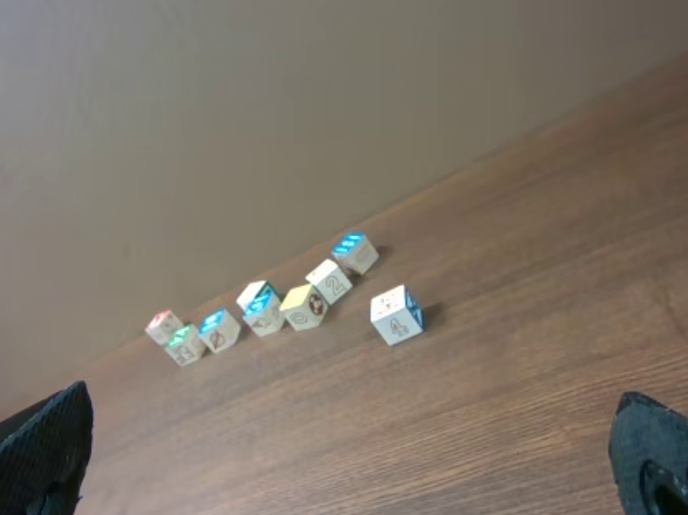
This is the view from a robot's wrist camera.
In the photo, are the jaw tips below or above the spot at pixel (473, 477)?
In the photo, the jaw tips are above the spot at pixel (473, 477).
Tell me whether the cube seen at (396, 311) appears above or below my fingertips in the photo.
The cube seen at (396, 311) appears above the fingertips in the photo.
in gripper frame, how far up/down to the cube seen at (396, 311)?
The gripper should go 161 mm down.
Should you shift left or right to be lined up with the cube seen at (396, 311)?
I'd say right.
